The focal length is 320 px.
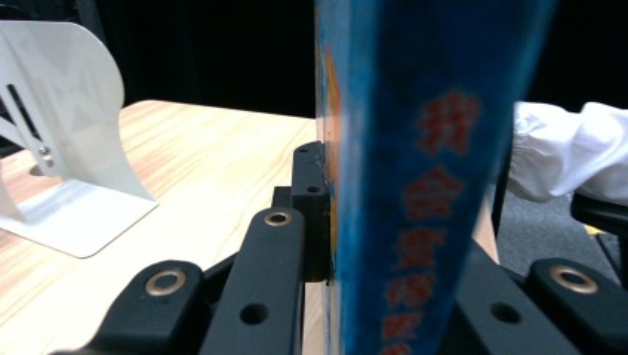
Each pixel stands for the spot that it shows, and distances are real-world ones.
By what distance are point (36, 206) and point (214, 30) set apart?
3.150 feet

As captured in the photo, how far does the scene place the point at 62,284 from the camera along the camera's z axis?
0.815 feet

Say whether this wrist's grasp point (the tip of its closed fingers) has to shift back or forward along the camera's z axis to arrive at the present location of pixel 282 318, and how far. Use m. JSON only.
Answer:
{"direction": "back", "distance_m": 0.061}

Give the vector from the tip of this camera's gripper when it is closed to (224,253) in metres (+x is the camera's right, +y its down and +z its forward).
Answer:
(-0.088, 0.064, 0.167)

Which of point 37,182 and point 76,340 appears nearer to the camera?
point 76,340

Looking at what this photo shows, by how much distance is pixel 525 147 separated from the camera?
339 millimetres

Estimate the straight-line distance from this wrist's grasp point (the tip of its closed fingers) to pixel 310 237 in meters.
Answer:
0.028

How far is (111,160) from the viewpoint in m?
0.329

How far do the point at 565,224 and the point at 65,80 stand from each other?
165.2cm

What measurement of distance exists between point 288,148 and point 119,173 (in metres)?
0.206

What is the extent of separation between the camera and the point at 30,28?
0.283 metres

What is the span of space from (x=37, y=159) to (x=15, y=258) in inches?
4.99

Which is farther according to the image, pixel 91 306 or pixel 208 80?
pixel 208 80

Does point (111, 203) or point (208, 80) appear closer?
point (111, 203)

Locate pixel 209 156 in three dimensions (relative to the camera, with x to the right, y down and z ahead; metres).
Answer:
(-0.140, -0.029, 0.430)

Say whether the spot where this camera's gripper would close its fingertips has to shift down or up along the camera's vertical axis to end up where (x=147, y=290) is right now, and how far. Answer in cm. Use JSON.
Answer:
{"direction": "down", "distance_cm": 1.9}

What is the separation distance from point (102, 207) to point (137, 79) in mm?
1229

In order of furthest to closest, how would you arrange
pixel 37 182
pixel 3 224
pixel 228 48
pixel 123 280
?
1. pixel 228 48
2. pixel 37 182
3. pixel 3 224
4. pixel 123 280

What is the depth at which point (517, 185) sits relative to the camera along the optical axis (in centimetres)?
36.2

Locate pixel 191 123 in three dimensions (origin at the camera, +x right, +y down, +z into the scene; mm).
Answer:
(-200, -89, 525)

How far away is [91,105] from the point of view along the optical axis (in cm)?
29.9

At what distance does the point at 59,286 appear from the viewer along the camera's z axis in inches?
9.71

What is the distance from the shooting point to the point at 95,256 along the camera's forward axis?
0.897 feet

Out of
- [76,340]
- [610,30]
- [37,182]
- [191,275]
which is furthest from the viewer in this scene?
[610,30]

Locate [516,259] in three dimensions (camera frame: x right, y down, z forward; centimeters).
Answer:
(72.7, 29.5, 115.0)

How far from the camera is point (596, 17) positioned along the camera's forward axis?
0.726 meters

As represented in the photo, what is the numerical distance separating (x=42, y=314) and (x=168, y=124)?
349 mm
